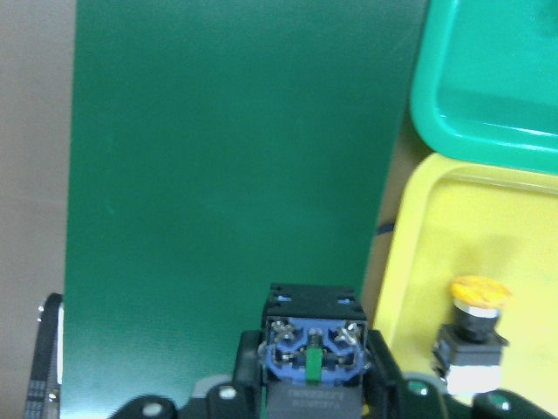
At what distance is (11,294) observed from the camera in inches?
10.79

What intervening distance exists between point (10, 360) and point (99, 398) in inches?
4.80

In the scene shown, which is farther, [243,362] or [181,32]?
[181,32]

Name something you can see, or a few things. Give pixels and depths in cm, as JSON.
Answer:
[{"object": "button", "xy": [311, 350], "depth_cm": 13.3}]

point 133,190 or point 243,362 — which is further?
point 133,190

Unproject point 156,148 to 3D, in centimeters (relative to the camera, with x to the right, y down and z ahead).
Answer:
(-5.8, -2.7, 18.4)

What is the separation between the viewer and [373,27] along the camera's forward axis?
176mm

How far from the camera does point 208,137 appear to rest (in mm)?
184

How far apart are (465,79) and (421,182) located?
73mm

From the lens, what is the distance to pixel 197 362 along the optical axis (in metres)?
0.211

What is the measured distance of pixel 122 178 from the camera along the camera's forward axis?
0.187 m

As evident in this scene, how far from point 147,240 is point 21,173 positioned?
0.124 m

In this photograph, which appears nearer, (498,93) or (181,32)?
(181,32)

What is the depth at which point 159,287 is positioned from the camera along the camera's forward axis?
20.0 cm

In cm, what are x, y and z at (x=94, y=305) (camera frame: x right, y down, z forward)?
(-9.5, 4.9, 20.1)

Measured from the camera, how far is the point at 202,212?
192mm

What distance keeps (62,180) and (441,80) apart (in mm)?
247

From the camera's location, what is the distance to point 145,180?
187 millimetres
